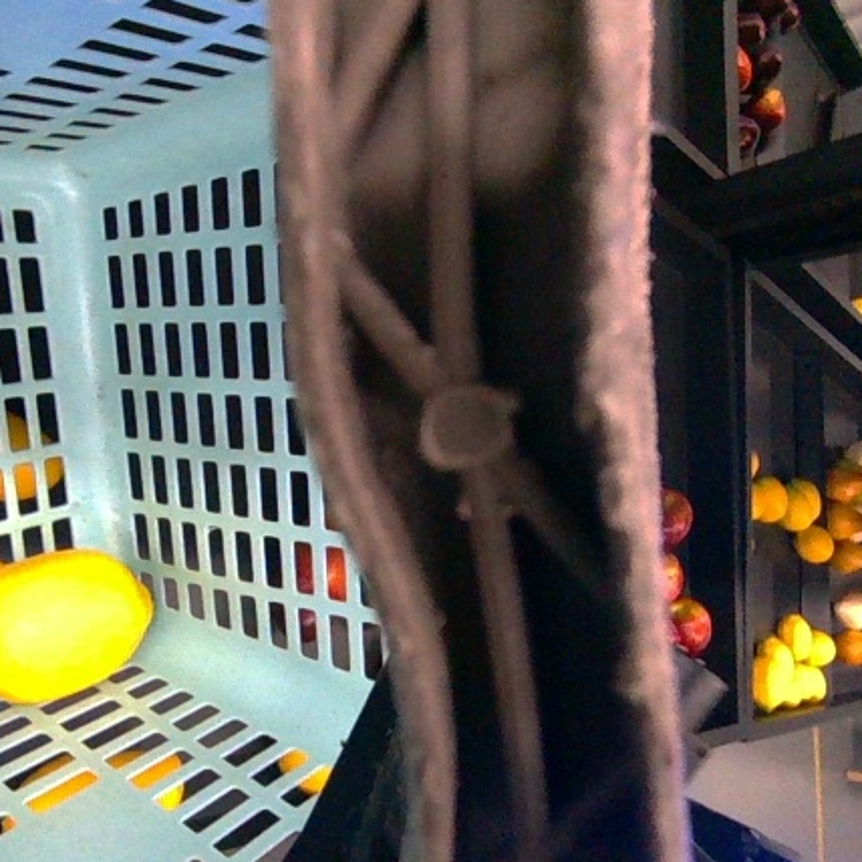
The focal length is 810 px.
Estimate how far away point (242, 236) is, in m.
0.28
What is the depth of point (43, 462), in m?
0.33
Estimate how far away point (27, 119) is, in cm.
26.3
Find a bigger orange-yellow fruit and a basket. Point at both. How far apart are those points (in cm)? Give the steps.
Bigger orange-yellow fruit: pixel (55, 623), depth ≈ 31.2 cm
Basket: pixel (1, 196), depth ≈ 30.5 cm
Gap in the image plane ≈ 16.5 cm
Depth gap = 31.2 - 30.5 = 0.7 cm
Distance = √(gap in the image plane² + depth gap²) = √(16.5² + 0.7²) = 16.5 cm
